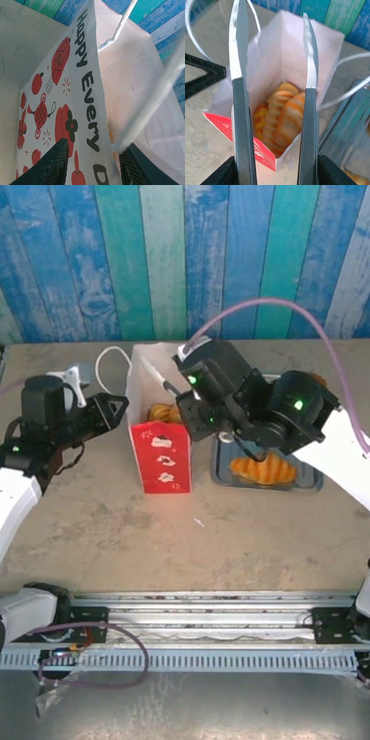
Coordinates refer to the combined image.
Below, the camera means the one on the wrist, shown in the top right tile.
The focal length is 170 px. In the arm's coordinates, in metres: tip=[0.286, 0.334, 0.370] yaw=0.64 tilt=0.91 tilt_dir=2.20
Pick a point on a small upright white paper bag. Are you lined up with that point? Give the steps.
Small upright white paper bag: at (328, 49)
Spot straight below the gripper: (278, 179)
Error right in the image ≈ 0.084 m
Error up in the image ≈ 0.192 m
Image right, in the arm's axes = (cos(yaw), sin(yaw)) = (cos(0.64), sin(0.64)) = (0.802, 0.597)
Image up, in the arm's axes = (-sin(yaw), cos(yaw)) = (-0.597, 0.802)
Move = error right × image right + error up × image up = 0.084 × (0.802, 0.597) + 0.192 × (-0.597, 0.802) = (-0.047, 0.204) m
New position = tip + move = (0.286, 0.334) + (-0.047, 0.204) = (0.239, 0.538) m
Distance to move = √((-0.047)² + 0.204²) = 0.209 m
Lined up (within 0.02 m)? 0.209 ≥ 0.02, so no
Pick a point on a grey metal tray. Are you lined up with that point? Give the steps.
Grey metal tray: at (355, 133)
Spot straight below the gripper: (278, 179)
Error right in the image ≈ 0.207 m
Error up in the image ≈ 0.114 m
Image right, in the arm's axes = (cos(yaw), sin(yaw)) = (cos(0.64), sin(0.64)) = (0.802, 0.597)
Image up, in the arm's axes = (-sin(yaw), cos(yaw)) = (-0.597, 0.802)
Move = error right × image right + error up × image up = 0.207 × (0.802, 0.597) + 0.114 × (-0.597, 0.802) = (0.098, 0.215) m
New position = tip + move = (0.286, 0.334) + (0.098, 0.215) = (0.384, 0.549) m
Distance to move = √(0.098² + 0.215²) = 0.236 m
Lined up (within 0.02 m)? 0.236 ≥ 0.02, so no
